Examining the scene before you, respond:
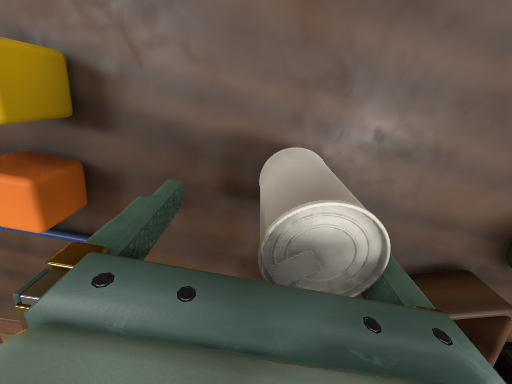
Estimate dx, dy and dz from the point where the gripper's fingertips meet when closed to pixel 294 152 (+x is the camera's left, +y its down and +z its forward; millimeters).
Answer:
(-25, -43, 12)

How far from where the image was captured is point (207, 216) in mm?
206

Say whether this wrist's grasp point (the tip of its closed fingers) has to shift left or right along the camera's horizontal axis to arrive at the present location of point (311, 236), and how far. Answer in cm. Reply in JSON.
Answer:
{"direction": "right", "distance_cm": 2.1}

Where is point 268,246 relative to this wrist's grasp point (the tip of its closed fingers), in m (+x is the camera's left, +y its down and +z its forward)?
(-0.002, 0.013, -0.052)

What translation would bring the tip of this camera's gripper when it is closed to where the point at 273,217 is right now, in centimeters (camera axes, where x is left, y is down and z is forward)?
(-0.4, -0.1, -5.3)

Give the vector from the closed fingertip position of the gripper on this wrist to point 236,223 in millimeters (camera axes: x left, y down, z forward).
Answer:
(23, 18, 57)

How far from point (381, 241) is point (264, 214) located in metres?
0.06

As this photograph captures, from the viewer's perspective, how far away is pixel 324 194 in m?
0.10

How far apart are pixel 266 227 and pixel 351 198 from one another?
0.04m

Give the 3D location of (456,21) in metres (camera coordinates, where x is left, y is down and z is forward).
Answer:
(-0.131, -0.112, 0.141)

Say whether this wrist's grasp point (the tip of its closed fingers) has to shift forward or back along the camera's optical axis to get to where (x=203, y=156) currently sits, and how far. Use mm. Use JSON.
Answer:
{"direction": "forward", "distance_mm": 30}

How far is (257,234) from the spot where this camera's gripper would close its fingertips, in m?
0.07

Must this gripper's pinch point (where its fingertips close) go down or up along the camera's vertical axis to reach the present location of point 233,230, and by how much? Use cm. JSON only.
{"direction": "down", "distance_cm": 2.5}

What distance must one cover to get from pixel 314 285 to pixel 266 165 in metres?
0.10

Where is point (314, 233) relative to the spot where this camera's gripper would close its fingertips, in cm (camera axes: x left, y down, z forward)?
(-2.3, 0.6, -5.5)

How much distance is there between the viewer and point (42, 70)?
137mm

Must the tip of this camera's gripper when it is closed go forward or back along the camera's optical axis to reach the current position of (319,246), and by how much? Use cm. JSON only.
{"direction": "back", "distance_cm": 5.2}

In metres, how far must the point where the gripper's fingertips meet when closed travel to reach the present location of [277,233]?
0.06

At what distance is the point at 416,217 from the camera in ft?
0.66

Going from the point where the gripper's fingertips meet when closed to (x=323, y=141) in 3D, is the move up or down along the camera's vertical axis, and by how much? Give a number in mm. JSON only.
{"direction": "up", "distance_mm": 54}
